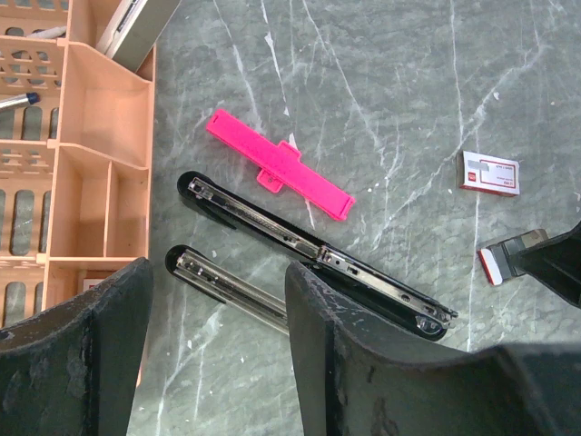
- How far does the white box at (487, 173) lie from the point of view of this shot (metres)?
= 0.416
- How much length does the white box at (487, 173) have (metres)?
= 0.066
